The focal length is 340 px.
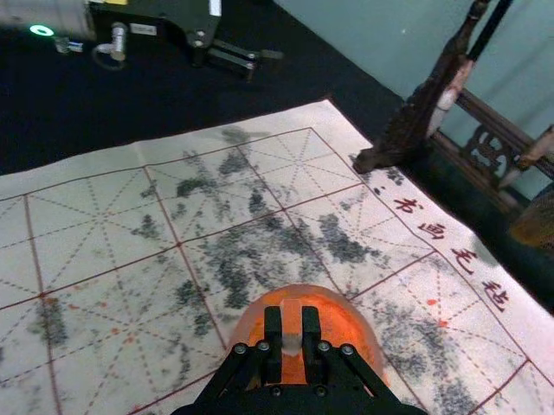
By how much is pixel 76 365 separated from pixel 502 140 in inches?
13.67

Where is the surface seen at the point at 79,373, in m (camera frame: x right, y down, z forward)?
(-0.121, 0.103, 0.209)

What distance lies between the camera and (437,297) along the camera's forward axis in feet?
0.885

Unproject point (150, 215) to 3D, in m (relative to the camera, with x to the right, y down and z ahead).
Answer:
(-0.107, 0.007, 0.292)

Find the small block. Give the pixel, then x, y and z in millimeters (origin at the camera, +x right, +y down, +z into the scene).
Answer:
(292,317), at (8, 49, 151)

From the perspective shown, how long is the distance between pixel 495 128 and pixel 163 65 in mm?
398

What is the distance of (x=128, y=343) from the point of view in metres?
0.224

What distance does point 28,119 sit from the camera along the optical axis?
350mm

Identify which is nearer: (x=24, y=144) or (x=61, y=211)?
(x=61, y=211)

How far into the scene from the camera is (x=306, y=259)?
0.937ft

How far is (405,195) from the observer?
1.152ft

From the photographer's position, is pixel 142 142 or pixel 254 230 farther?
pixel 142 142

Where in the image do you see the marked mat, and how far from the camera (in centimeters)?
[113, 220], 28.4 centimeters

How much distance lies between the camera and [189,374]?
0.218 m

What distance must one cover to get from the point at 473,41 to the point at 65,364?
1.595 ft

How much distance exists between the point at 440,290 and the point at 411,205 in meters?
0.098

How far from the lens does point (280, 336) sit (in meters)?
0.143

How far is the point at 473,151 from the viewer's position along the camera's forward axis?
30.2 centimetres

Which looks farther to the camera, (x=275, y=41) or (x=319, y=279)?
(x=275, y=41)
